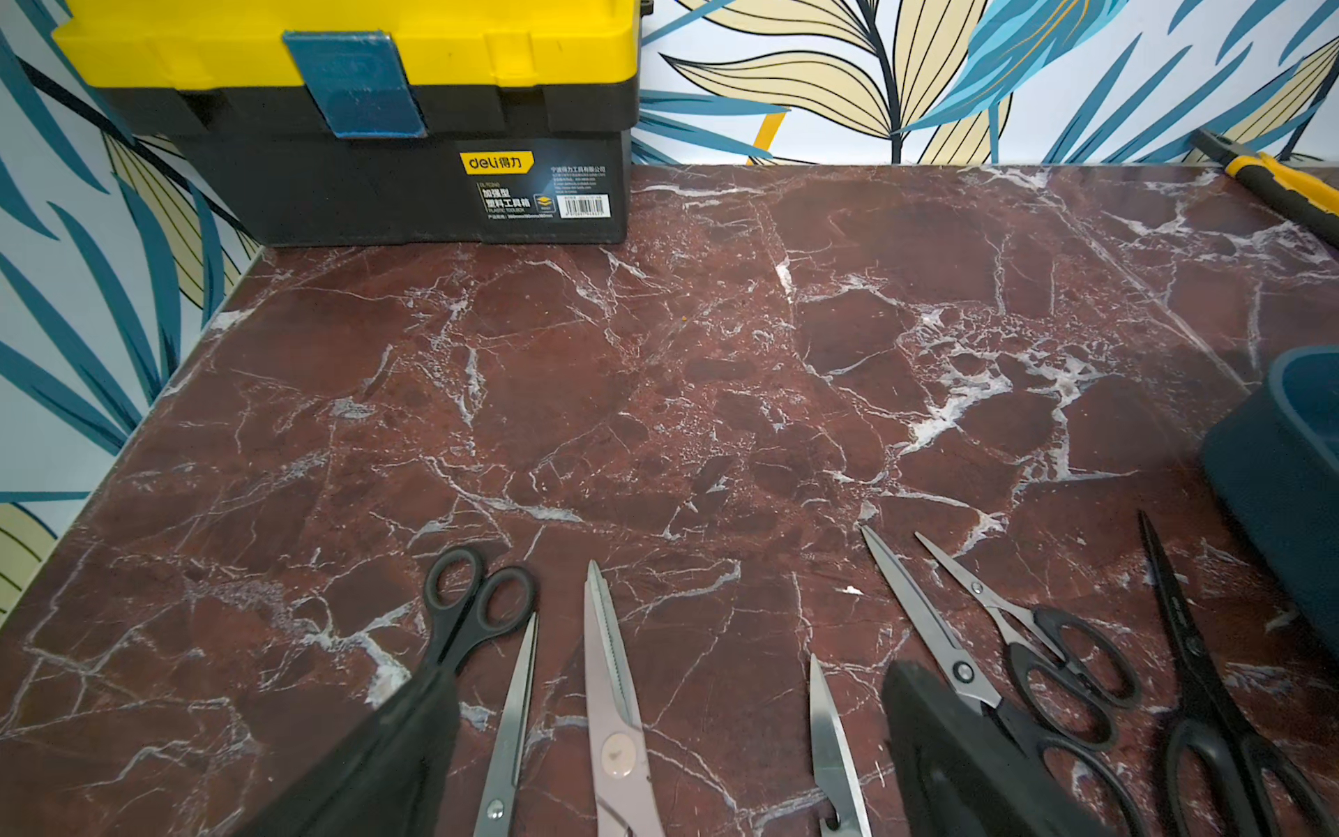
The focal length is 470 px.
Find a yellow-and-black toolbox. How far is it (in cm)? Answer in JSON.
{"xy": [365, 120], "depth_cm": 31.7}
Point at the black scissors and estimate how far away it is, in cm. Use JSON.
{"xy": [462, 629], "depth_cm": 24.8}
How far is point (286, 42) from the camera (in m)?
0.283
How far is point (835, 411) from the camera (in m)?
0.329
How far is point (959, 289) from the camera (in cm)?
39.3
